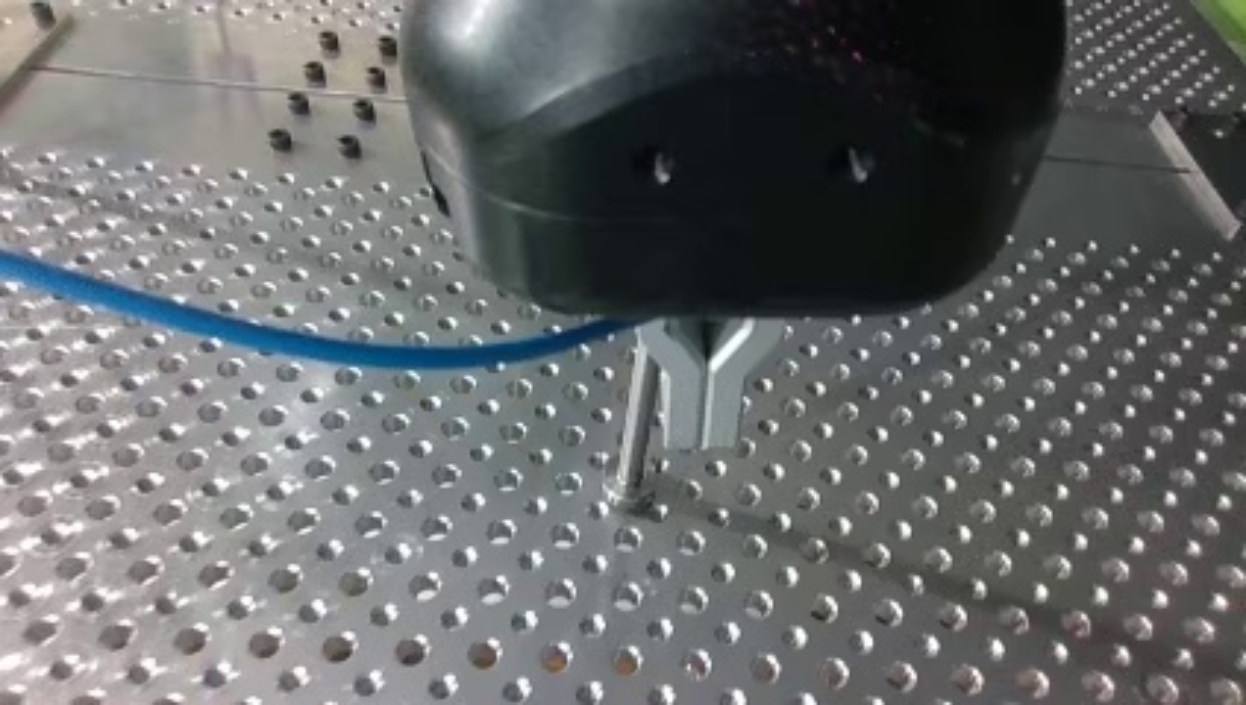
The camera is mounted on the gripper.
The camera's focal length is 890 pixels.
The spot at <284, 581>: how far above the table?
It's 0 mm up.
